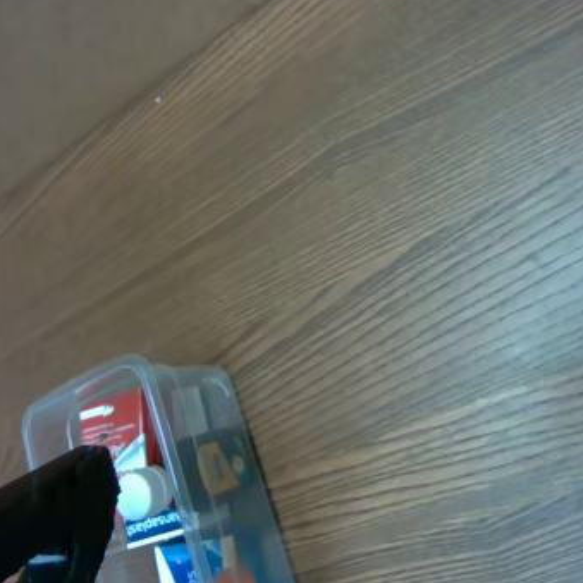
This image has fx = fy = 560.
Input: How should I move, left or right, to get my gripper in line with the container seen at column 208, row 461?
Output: Left
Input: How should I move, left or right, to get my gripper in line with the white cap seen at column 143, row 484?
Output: Left
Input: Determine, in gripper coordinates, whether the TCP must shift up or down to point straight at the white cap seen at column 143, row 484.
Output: Down
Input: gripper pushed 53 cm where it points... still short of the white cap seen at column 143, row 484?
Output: No
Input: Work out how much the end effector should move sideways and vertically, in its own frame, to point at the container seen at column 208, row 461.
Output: Left: 12.0 cm / down: 22.0 cm
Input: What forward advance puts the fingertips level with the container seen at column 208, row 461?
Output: Approx. 23.6 cm
